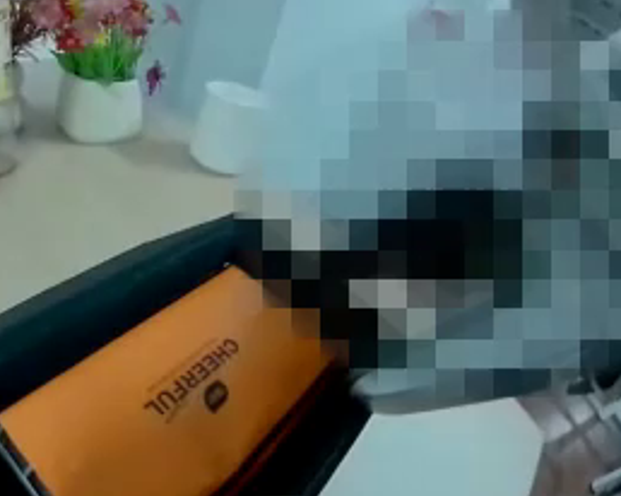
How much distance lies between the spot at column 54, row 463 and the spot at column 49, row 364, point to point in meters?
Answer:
0.055 m.
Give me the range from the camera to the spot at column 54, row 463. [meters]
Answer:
0.076 m.
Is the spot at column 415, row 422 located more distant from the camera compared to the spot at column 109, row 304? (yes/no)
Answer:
Yes.
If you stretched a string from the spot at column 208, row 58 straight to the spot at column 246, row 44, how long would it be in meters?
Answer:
0.119 m.
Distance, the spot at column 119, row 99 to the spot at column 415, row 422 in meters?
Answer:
0.460 m.
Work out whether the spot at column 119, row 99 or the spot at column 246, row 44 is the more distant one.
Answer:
The spot at column 246, row 44.
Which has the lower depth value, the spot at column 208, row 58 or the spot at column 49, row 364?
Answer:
The spot at column 49, row 364.
